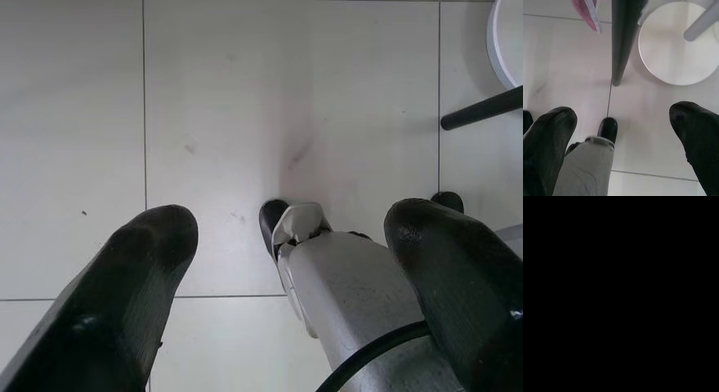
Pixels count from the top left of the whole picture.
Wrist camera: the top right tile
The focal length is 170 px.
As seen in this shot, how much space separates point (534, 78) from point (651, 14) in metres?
0.525

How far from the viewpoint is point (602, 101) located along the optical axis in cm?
65.1

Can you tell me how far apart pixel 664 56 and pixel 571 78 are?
37.0 cm

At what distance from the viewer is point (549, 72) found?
650mm

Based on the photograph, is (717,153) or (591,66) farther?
(591,66)

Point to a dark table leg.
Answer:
(621, 40)

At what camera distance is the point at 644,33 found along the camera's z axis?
2.074 feet

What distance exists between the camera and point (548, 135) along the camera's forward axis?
0.219 feet

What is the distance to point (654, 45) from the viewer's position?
0.630 m

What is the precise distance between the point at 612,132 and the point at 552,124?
574 mm

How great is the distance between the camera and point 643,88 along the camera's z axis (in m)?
0.662

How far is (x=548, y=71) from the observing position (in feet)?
2.133

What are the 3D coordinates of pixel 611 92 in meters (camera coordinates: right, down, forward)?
(-0.042, -0.022, 0.663)

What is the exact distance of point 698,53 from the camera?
628 mm

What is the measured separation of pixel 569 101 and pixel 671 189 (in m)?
0.523

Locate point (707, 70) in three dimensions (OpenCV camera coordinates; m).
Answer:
(0.317, -0.100, 0.626)
